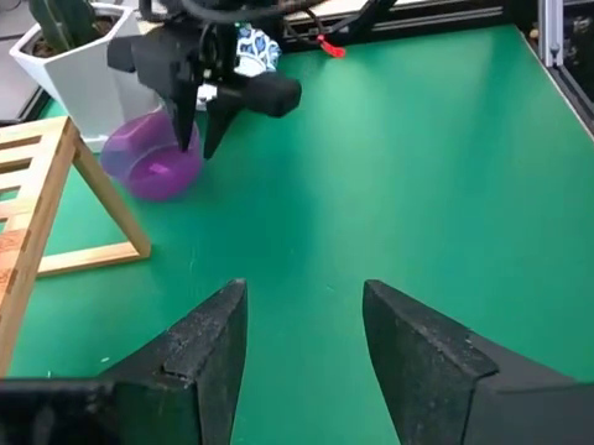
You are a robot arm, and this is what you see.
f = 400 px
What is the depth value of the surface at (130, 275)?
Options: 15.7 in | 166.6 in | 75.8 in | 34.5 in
15.7 in
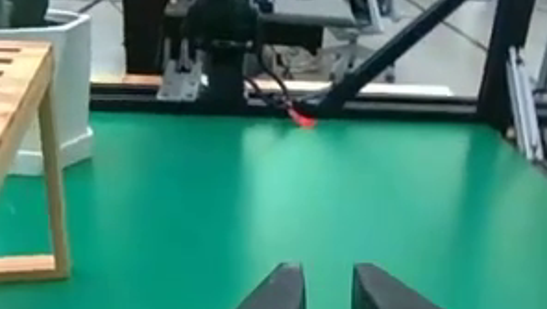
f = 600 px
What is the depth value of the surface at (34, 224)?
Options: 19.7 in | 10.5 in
19.7 in
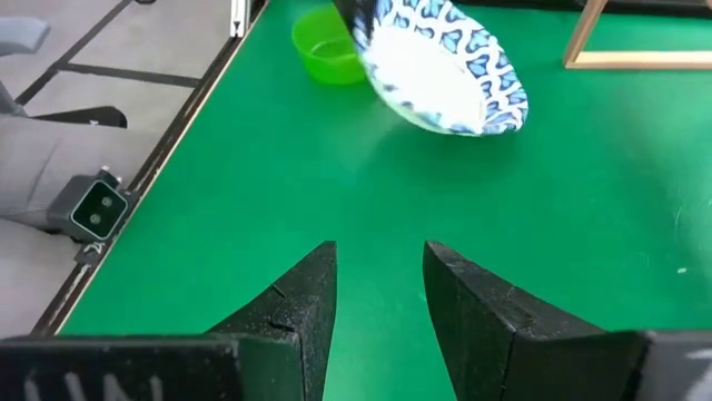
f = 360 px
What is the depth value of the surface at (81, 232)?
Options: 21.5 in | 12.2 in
12.2 in
